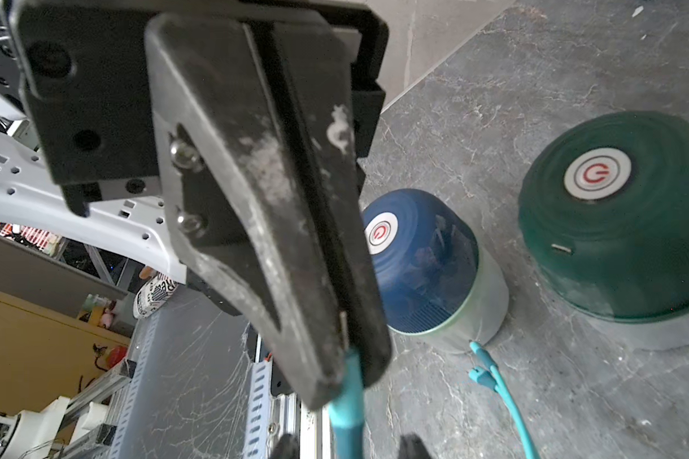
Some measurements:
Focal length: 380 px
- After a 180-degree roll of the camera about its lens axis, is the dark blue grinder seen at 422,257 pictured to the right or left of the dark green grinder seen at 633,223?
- right
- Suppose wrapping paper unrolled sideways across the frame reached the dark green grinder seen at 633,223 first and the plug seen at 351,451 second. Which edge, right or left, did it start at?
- right
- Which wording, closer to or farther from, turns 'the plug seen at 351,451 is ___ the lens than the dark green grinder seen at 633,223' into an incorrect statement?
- farther from
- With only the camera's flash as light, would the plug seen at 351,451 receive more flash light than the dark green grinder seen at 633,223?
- yes
